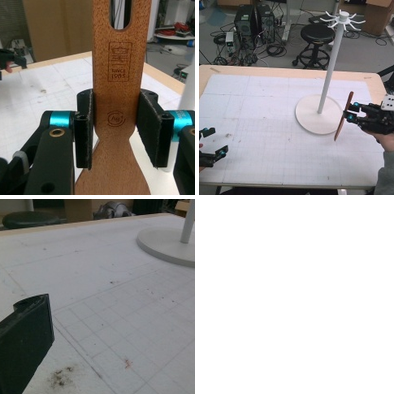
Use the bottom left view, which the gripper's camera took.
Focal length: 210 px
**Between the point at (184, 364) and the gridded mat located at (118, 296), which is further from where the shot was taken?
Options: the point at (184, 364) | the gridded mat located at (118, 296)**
the gridded mat located at (118, 296)

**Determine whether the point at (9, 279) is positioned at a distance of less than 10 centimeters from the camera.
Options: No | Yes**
No

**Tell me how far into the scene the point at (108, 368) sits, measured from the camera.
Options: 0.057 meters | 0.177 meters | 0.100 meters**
0.177 meters

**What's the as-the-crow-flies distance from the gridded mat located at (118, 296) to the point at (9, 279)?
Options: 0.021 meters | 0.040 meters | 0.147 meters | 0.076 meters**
0.147 meters

